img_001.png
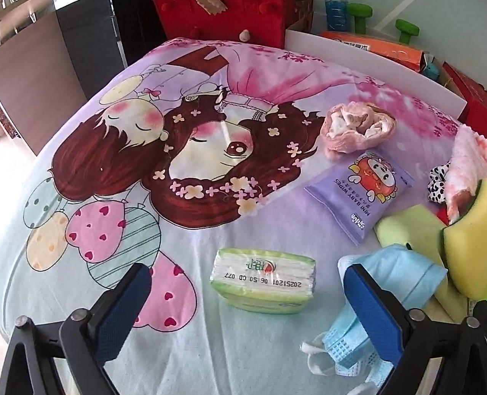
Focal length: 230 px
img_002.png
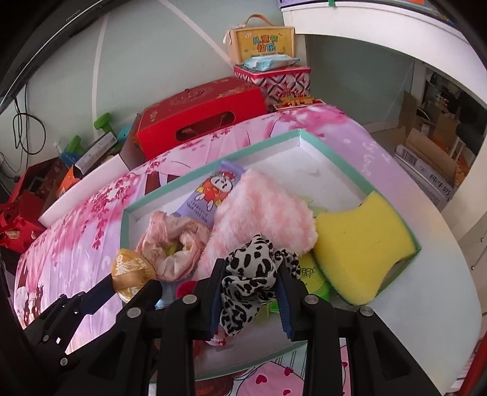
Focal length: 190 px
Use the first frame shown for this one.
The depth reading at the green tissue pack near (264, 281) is 10.0 centimetres.
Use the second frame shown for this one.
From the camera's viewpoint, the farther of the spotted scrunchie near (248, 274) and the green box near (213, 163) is the green box.
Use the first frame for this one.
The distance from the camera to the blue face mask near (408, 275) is 10.0 centimetres.
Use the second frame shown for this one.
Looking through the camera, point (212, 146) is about 31.5 centimetres away.
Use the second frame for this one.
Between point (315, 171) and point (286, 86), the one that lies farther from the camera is point (286, 86).
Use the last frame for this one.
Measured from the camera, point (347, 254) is 11.7 centimetres away.
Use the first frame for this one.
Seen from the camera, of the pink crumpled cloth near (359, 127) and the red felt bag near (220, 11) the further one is the red felt bag.
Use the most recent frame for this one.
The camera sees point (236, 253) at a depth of 10.9 centimetres.
